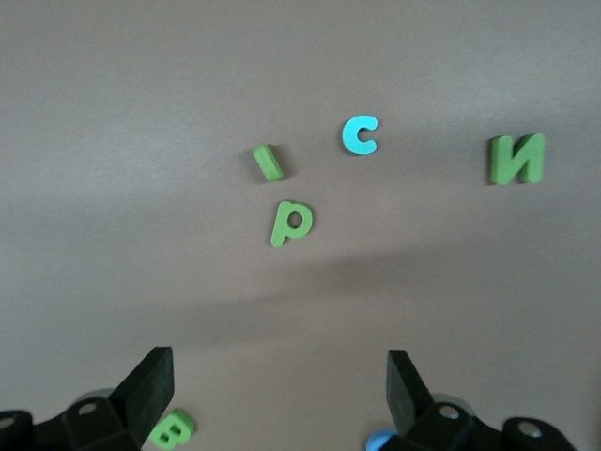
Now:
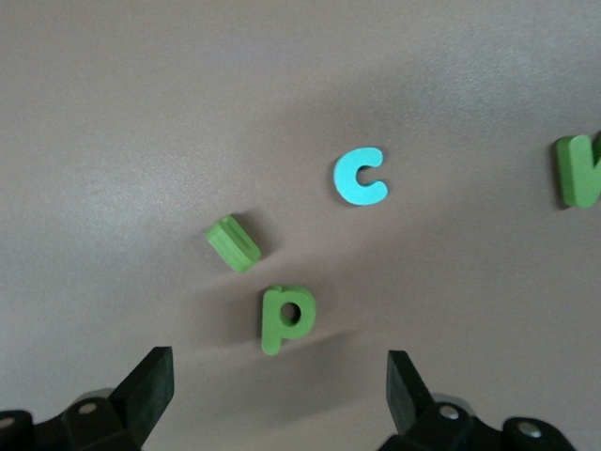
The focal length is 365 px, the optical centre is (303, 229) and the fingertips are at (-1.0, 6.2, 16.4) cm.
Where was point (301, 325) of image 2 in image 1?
[301, 229]
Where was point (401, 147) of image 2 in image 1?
[391, 120]
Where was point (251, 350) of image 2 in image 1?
[263, 242]
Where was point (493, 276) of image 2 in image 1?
[437, 223]
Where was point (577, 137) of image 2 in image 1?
[504, 136]
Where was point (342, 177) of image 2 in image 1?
[347, 133]
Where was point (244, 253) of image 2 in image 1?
[276, 167]
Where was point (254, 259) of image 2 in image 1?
[279, 176]
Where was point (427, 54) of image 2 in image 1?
[420, 63]
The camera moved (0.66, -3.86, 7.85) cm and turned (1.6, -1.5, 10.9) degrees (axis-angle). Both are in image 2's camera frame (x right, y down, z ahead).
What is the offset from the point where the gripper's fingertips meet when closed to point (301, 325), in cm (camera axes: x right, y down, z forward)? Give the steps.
Match in image 1: (301, 229)
Lens distortion: small
Corrected for the turn = (301, 229) rotated by (-1.6, 1.5, -10.9) degrees = (312, 239)
Disparity in y = 239 - 325 = -86 px
Pixels from centre = 239 - 229 = 10 px
Depth = (focal length * move down - pixels from centre * move ahead) / disparity = (365 * (-3.86) - 10 * 7.85) / (-86) = (-1408.9 - 78.5) / (-86) = -1487.4 / (-86) = 17.3 cm
Right of the camera = (x - centre x) * depth / focal length = (301 - 303) * 17.3 / 365 = -0.1 cm
Down from the camera = (y - centre y) * depth / focal length = (325 - 229) * 17.3 / 365 = 4.6 cm
From the fingertips = (right, down, depth) - fingertips = (-0.1, 4.6, 17.3) - (-1.0, 6.2, 16.4) = (0.9, -1.6, 0.9) cm
If I closed now, would that point be between the fingertips? maybe
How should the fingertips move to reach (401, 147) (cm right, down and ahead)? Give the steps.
Match in image 1: (391, 120)
Lens distortion: small
Corrected for the turn = (391, 120) rotated by (-1.6, 1.5, -10.9) degrees = (379, 115)
Disparity in y = 115 - 147 = -32 px
Pixels from centre = 115 - 229 = -114 px
Depth = (focal length * move down - pixels from centre * move ahead) / disparity = (365 * (-3.86) - (-114) * 7.85) / (-32) = (-1408.9 - (-894.9)) / (-32) = -514 / (-32) = 16.1 cm
Right of the camera = (x - centre x) * depth / focal length = (401 - 303) * 16.1 / 365 = 4.3 cm
Down from the camera = (y - centre y) * depth / focal length = (147 - 229) * 16.1 / 365 = -3.6 cm
From the fingertips = (right, down, depth) - fingertips = (4.3, -3.6, 16.1) - (-1.0, 6.2, 16.4) = (5.3, -9.8, -0.3) cm
If I closed now, would that point be between the fingertips? no
